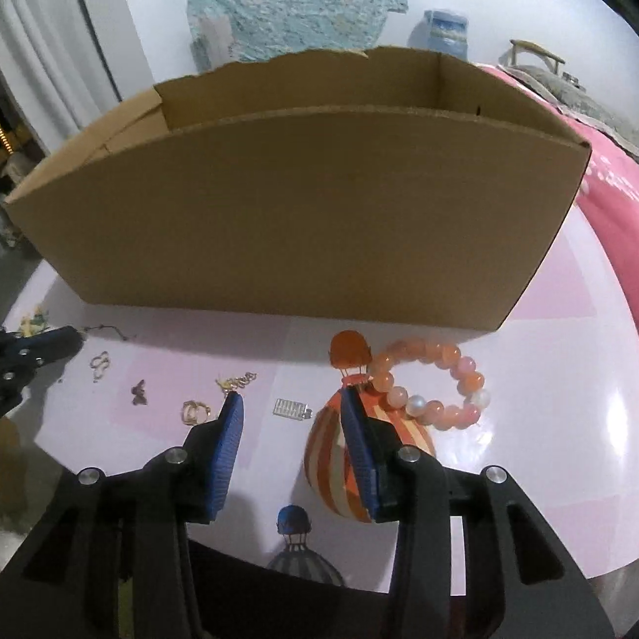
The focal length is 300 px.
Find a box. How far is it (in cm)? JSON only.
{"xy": [293, 217], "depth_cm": 10.5}
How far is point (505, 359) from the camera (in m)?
0.129
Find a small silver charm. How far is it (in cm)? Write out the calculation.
Position in the image: (292, 408)
Opposite edges: (274, 406), (312, 414)
Span in pixels = sqrt((312 - 274)^2 + (414 - 406)^2) = 39 px
Real span ≈ 1.9 cm
Distance from the camera = focal length * real span / span in pixels = 300 * 1.9 / 39 = 14.6 cm
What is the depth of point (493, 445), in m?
0.109
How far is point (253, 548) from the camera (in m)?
0.106
